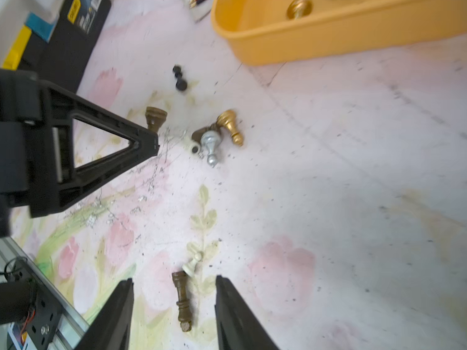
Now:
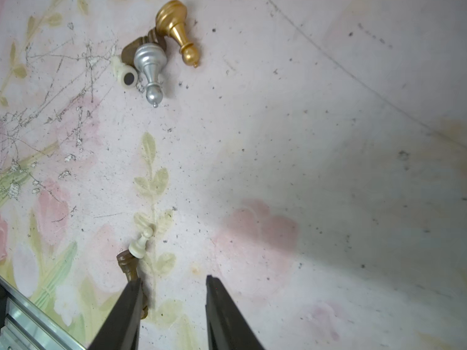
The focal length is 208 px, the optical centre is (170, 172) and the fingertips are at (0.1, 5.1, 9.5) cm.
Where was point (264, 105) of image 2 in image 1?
[286, 172]
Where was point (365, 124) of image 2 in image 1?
[355, 187]
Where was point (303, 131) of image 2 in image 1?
[314, 190]
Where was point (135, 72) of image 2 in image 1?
[199, 146]
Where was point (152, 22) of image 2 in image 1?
[214, 120]
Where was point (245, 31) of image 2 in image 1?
[273, 128]
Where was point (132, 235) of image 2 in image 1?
[184, 260]
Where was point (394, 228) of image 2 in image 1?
[385, 261]
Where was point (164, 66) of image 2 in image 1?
[219, 144]
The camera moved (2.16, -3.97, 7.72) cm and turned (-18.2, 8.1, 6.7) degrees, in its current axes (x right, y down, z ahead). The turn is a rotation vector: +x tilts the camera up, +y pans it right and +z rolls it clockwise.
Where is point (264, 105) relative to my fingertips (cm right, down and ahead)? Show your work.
Match in image 1: (286, 172)
Lens distortion: small
With the camera's turn undone = (286, 172) rotated by (18.2, -8.1, -6.7) degrees = (251, 94)
Shift in x = 251 - 264 = -13 px
Pixels from centre = 251 - 170 = 81 px
Depth = (focal length * move right - pixels from centre * move ahead) / shift = (208 * 2.16 - 81 * 7.72) / (-13) = (449.28 - 625.32) / (-13) = -176.04 / (-13) = 13.5 cm
Right of the camera: about 6.1 cm
Down from the camera: about -4.0 cm
Offset = (right, down, depth) - fingertips = (6.1, -4.0, 13.5) - (0.1, 5.1, 9.5) = (6.0, -9.1, 4.0) cm
Between the fingers? no
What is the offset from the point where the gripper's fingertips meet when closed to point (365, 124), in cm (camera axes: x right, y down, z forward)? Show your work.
Match in image 1: (355, 187)
Lens distortion: small
With the camera's turn undone = (355, 187) rotated by (18.2, -8.1, -6.7) degrees = (311, 103)
Shift in x = 311 - 365 = -54 px
Pixels from centre = 311 - 170 = 141 px
Depth = (focal length * move right - pixels from centre * move ahead) / shift = (208 * 2.16 - 141 * 7.72) / (-54) = (449.28 - 1088.52) / (-54) = -639.24 / (-54) = 11.8 cm
Right of the camera: about 11.1 cm
Down from the camera: about -2.6 cm
Offset = (right, down, depth) - fingertips = (11.1, -2.6, 11.8) - (0.1, 5.1, 9.5) = (11.0, -7.7, 2.3) cm
Between the fingers? no
